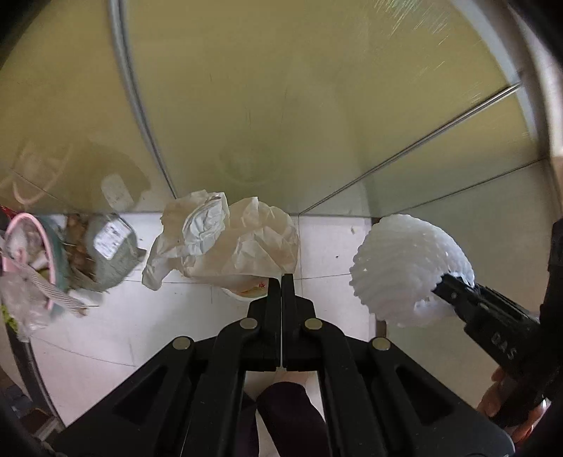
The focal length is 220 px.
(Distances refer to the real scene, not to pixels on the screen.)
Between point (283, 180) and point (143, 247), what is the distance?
1.461ft

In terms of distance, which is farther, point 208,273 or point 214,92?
point 214,92

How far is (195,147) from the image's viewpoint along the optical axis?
0.242 m

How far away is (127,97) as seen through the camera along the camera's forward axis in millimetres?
130

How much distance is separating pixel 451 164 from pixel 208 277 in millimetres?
415

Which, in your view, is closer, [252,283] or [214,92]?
[252,283]

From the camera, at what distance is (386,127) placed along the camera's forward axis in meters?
0.214

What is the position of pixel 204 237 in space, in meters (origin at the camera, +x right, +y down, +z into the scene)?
(-0.040, 0.005, 0.108)

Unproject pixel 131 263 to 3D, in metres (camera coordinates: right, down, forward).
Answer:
(-0.409, 0.099, 0.480)

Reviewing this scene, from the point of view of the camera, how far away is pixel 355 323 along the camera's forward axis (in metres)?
0.678

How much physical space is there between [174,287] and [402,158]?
61.3 centimetres

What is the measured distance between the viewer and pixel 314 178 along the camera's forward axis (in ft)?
1.223

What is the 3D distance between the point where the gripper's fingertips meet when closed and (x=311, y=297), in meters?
0.554

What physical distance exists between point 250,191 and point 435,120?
346 mm

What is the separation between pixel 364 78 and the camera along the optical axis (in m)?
0.141

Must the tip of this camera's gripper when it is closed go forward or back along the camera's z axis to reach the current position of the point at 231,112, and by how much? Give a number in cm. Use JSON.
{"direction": "forward", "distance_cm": 5.5}

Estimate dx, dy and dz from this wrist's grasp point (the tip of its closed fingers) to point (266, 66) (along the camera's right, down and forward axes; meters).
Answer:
(-0.011, -0.157, 0.001)

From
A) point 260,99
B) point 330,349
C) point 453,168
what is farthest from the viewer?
point 453,168

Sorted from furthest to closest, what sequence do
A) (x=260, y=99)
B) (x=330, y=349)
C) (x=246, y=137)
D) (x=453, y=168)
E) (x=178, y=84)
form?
(x=453, y=168), (x=246, y=137), (x=260, y=99), (x=178, y=84), (x=330, y=349)

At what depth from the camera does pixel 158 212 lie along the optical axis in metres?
0.548

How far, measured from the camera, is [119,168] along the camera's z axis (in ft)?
0.833

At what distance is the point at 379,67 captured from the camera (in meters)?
0.126

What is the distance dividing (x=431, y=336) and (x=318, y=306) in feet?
1.249

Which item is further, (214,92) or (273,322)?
(214,92)

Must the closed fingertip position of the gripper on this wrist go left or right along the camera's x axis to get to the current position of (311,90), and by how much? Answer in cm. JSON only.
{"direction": "right", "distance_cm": 2.7}

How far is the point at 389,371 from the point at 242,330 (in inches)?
2.11

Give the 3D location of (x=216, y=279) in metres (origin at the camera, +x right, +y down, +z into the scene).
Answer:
(-0.035, 0.028, 0.111)
